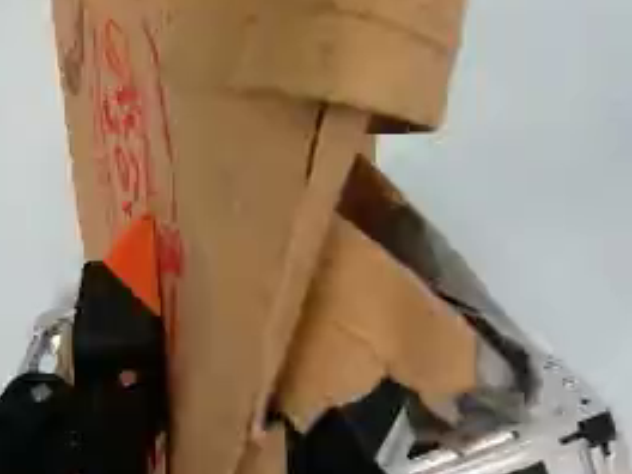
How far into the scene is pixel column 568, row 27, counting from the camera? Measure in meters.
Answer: around 0.967 meters
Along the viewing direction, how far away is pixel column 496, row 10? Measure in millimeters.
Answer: around 928 millimeters
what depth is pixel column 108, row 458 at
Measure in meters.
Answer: around 0.111 meters
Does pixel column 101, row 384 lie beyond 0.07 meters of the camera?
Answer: yes
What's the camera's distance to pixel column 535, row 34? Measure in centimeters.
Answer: around 95.8 centimeters
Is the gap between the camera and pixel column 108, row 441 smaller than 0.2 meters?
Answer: yes
